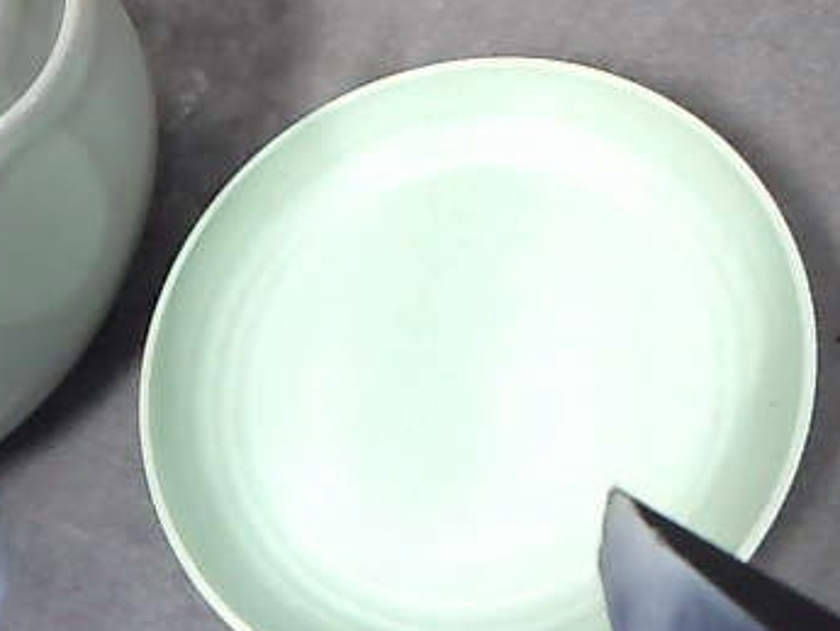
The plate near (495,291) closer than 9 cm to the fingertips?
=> no
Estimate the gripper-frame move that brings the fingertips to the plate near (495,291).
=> right by 6.2 cm / down by 4.8 cm / forward by 20.9 cm
